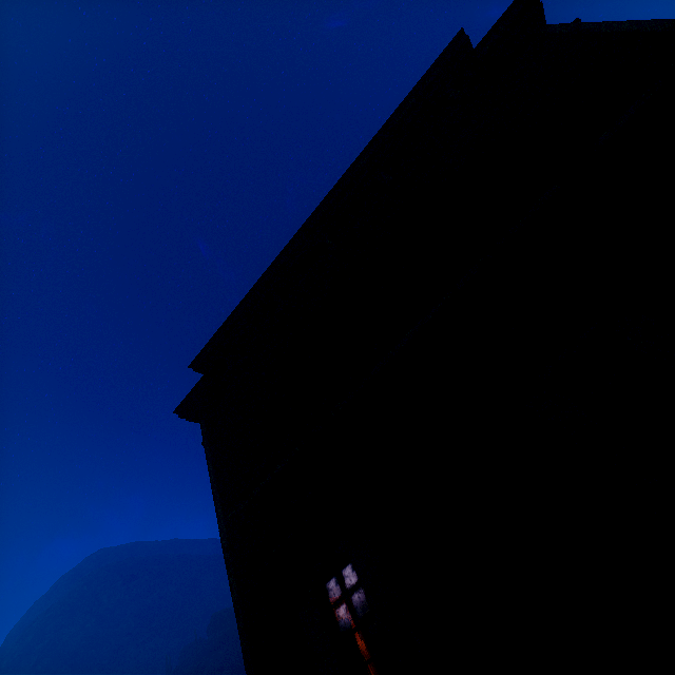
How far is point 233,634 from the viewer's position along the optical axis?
5431cm

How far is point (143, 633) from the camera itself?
74688 millimetres

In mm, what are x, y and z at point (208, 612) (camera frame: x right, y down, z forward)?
(-30194, 64209, 78875)

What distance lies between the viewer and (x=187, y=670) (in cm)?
5181

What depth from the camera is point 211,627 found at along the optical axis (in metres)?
57.9

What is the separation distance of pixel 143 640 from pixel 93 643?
42.8ft

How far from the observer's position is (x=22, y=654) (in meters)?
78.0

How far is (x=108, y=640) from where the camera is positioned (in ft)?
248

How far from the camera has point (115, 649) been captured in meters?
72.7

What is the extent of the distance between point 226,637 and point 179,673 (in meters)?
10.6

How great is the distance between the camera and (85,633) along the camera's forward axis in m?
78.5

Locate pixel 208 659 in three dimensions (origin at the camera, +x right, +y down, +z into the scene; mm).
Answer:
(-19523, 48689, 51000)

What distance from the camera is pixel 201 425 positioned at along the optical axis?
25.5 feet

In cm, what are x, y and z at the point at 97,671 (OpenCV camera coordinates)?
(-4874, 6781, 6856)
